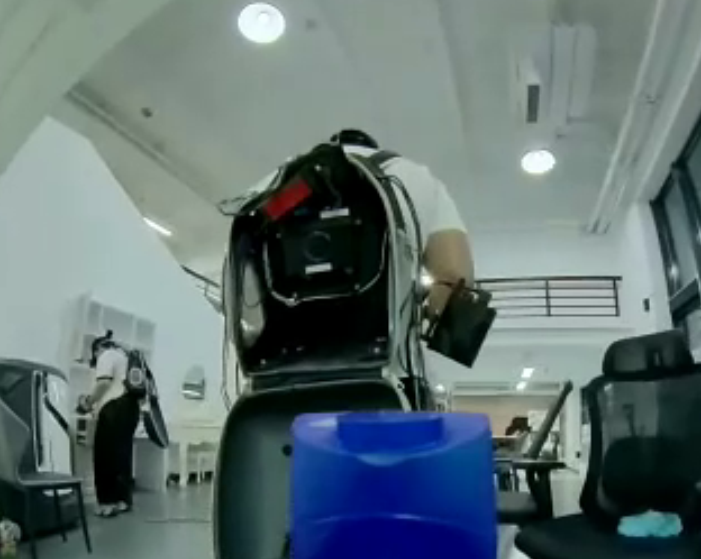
Q: how far away is the point at x=183, y=432 from the camera in this shot
Give it in metres.
A: 3.54 m
Q: The point at x=571, y=286 is further than the point at x=144, y=512 by how much (metres)?
A: 3.09 m
Q: depth from camera for the point at x=490, y=180
Give it in metres.
A: 5.84 m
Q: Now find how far the point at x=490, y=180 is from the point at x=486, y=275. Give it in metres.
A: 1.64 m
Q: What's the distance from my viewpoint to the point at x=185, y=492 (metres)?
A: 2.97 m
